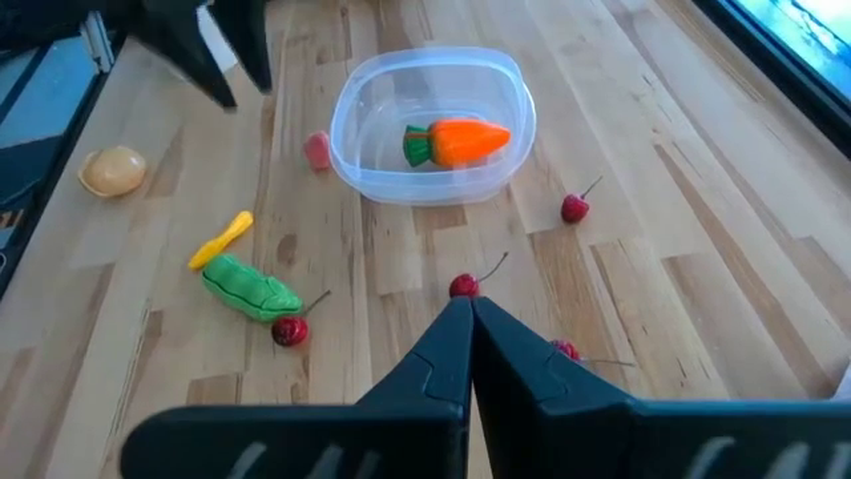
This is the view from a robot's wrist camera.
Question: Of the right or left border of the picture, which does the green pepper at (253,292) sit nearer to?
Answer: left

Question: To grab the green pepper at (253,292), should the operator jog the gripper to the left or right, as seen in the camera image?
Answer: left

Question: Suppose a sheet of paper hides the photo's left half. Would most of the red cherry at (290,325) be hidden?
Answer: yes

Question: If the red cherry at (290,325) were nudged slightly to the left from the camera's view, would the red cherry at (290,325) and the orange toy carrot end up closer together or further apart?
Answer: further apart

